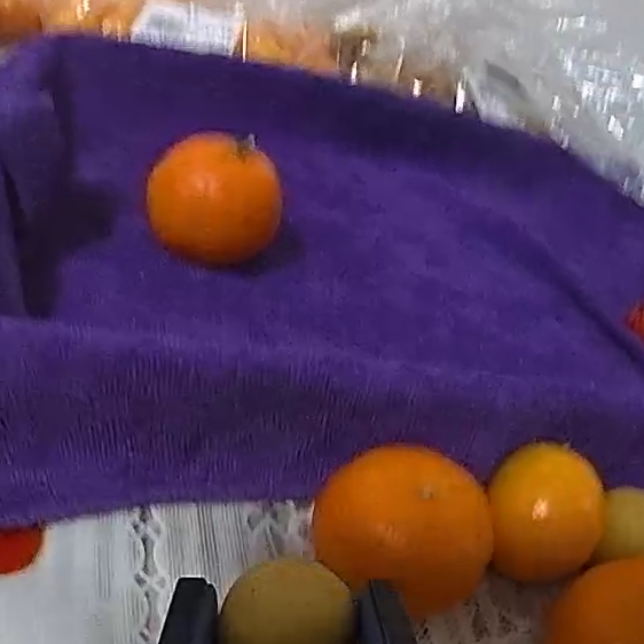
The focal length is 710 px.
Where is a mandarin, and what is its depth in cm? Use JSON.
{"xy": [213, 197], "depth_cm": 19.9}
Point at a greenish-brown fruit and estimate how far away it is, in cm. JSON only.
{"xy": [288, 629], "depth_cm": 11.0}
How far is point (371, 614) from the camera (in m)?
0.108
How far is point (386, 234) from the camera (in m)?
0.268
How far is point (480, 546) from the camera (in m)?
0.146
